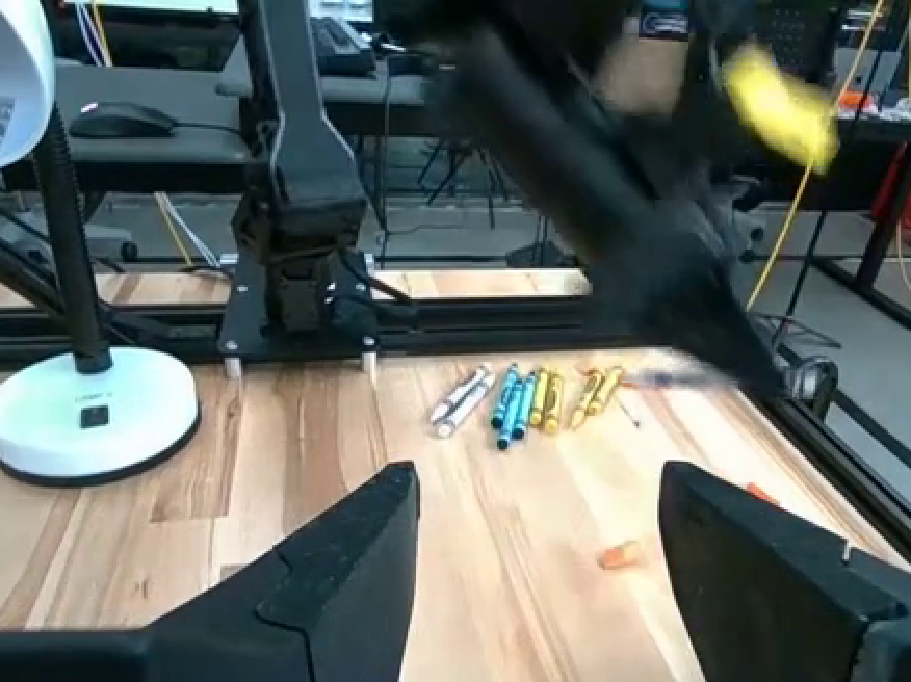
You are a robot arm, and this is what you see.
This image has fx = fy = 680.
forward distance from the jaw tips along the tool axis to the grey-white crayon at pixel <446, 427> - 0.351 m
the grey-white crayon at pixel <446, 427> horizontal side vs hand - left
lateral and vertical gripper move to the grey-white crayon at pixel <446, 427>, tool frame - 0.040 m left; 0.154 m down
